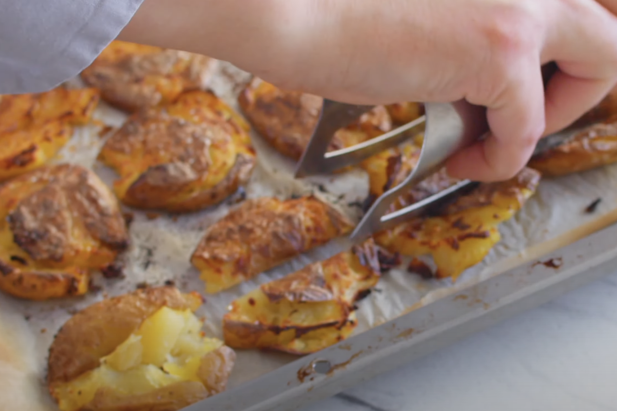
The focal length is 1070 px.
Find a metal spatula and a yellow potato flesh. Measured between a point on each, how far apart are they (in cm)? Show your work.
Metal spatula: pixel (432, 154), depth ≈ 39.4 cm
Yellow potato flesh: pixel (145, 360), depth ≈ 37.4 cm
Gap in the image plane ≈ 12.5 cm
Depth gap = 39.4 - 37.4 = 2.0 cm
Straight-line distance = sqrt(gap in the image plane^2 + depth gap^2) = sqrt(12.5^2 + 2.0^2) = 12.7 cm
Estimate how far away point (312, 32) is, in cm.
32.2
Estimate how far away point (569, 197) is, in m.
0.432
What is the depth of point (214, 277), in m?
0.405
